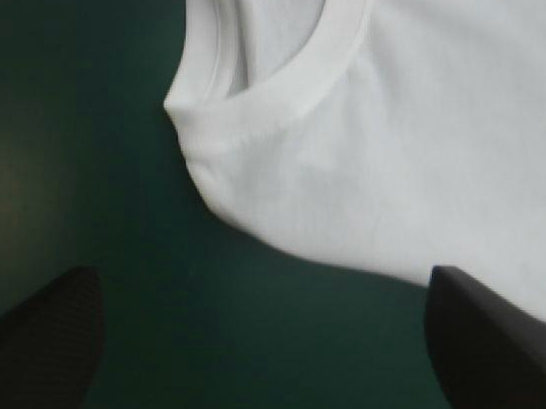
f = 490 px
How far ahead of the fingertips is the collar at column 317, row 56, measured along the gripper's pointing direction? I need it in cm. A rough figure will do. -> 14 centimetres
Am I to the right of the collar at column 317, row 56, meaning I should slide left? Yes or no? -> No
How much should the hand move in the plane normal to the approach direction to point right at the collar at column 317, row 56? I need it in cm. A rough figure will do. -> 3 centimetres right, then 4 centimetres up
